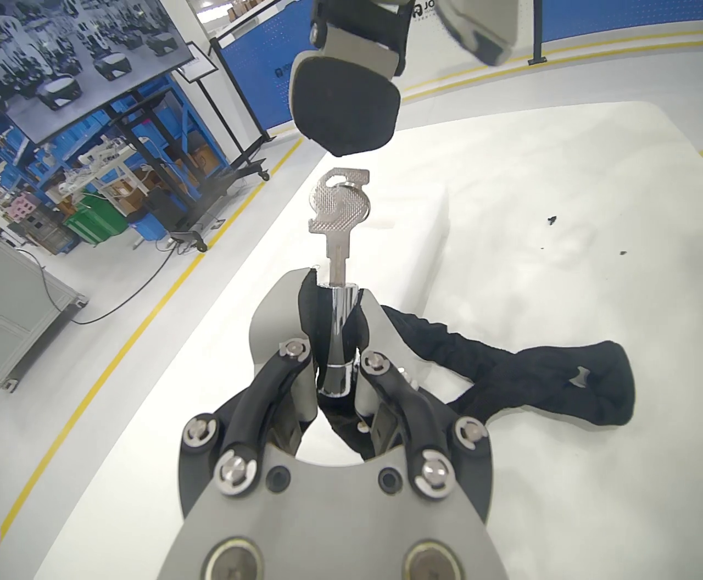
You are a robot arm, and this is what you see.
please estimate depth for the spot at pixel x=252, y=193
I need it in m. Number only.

2.43

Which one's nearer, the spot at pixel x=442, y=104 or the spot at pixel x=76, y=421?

spot at pixel x=76, y=421

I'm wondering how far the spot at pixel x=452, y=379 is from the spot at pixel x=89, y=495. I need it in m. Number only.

0.39

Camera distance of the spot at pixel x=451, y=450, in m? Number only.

0.07

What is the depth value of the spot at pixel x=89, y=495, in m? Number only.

0.25

